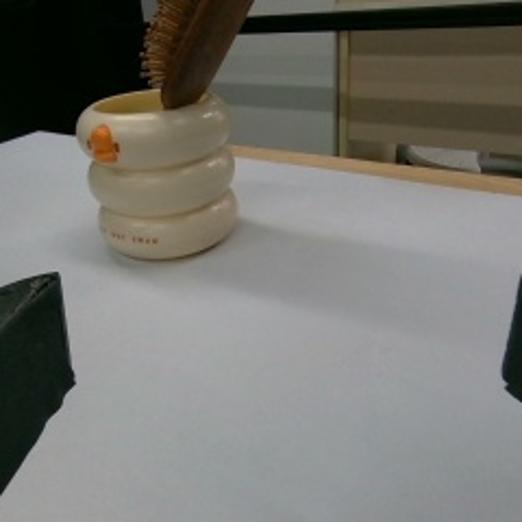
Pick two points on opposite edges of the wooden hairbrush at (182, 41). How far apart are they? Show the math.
Physical size ≈ 4.3 cm
Edges: (152, 26), (220, 60)
Size in pixels = √((220 − 152)² + (60 − 26)²) = 76 px
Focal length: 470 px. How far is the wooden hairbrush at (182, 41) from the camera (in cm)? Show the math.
Distance = focal length × physical size ÷ size in pixels = 470 × 4.3 ÷ 76 = 26.6 cm
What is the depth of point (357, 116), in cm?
148.1
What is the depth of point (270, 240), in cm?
34.4
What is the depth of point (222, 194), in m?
0.337
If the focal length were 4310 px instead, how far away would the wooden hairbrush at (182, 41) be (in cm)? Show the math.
Distance = focal length × physical size ÷ size in pixels = 4310 × 4.3 ÷ 76 = 243.9 cm
